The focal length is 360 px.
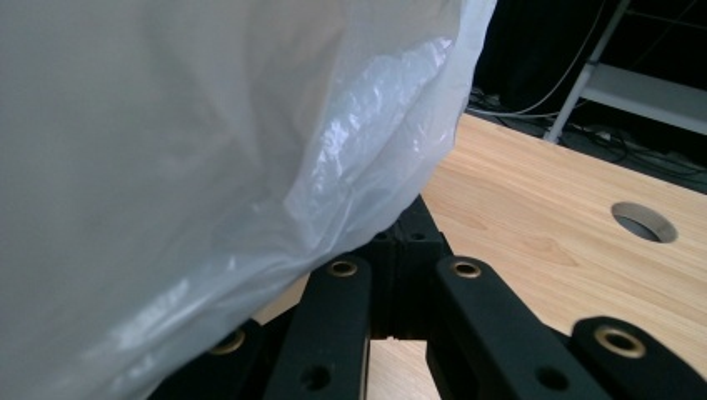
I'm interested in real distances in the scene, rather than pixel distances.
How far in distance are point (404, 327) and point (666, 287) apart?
0.27 metres

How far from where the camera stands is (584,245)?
276 mm

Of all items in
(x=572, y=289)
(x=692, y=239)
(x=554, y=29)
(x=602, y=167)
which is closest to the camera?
(x=572, y=289)

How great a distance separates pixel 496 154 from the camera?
36.6 cm

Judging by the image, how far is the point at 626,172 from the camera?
360 millimetres

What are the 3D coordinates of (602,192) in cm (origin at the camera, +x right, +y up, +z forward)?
(23.1, 0.8, 33.1)

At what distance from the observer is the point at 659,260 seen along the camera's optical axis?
0.27 metres

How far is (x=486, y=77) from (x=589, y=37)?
495 mm

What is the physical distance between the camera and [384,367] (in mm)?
193

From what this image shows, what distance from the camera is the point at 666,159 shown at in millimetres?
1604

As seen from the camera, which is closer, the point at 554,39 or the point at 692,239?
the point at 692,239

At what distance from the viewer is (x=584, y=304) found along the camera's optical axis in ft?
0.77

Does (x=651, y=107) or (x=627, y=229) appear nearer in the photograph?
(x=627, y=229)

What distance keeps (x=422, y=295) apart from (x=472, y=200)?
0.788 feet

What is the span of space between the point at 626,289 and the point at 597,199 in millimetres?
102

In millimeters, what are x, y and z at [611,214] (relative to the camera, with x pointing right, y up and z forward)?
(222, -11, 308)

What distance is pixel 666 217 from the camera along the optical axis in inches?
12.29

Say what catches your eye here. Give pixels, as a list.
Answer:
- draped bag (207,150)
